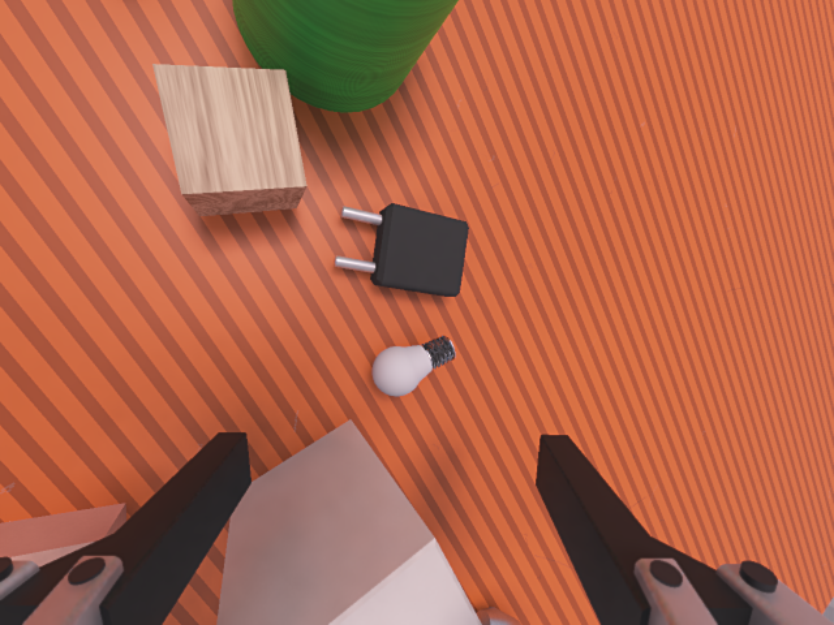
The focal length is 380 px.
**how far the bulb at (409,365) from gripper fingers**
The fingertips are 43 millimeters from the bulb at (409,365).

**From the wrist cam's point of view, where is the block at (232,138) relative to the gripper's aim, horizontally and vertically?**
The offset is 45 millimeters to the left and 89 millimeters up.

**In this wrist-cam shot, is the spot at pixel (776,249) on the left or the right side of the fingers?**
Hmm, right.

